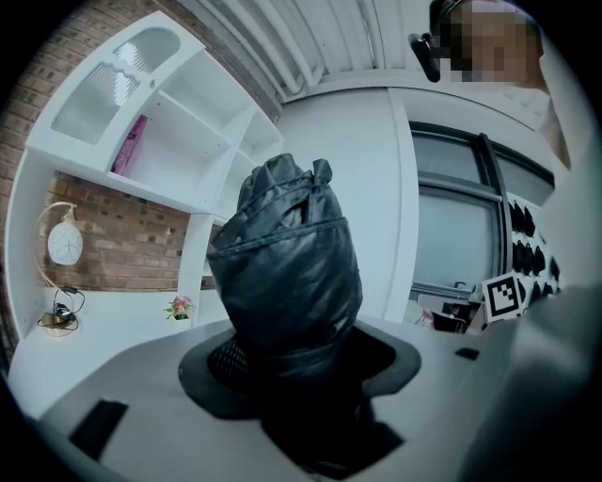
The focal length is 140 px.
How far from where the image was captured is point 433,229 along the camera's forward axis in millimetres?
889

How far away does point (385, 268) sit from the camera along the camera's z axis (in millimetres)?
672

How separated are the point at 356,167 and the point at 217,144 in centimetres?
80.9

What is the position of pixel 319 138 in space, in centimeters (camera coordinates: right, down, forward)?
(14.0, -82.1, 99.2)

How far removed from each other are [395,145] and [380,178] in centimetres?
30.2

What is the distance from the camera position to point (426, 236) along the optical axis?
0.907 meters

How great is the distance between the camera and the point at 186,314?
48.2 cm

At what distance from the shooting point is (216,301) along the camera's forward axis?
2.650ft

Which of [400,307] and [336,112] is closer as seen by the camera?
[400,307]

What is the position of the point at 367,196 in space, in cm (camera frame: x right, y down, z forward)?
(38.7, -26.6, 77.7)

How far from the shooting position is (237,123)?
60.7 centimetres

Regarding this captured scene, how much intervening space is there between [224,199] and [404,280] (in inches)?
45.09

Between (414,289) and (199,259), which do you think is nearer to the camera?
(199,259)

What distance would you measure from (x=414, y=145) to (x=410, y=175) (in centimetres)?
92.0

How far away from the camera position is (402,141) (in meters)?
0.725

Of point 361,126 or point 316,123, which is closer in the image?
point 361,126

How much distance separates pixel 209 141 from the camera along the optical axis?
0.521 m

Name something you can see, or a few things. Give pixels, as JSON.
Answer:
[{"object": "umbrella", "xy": [281, 274]}]
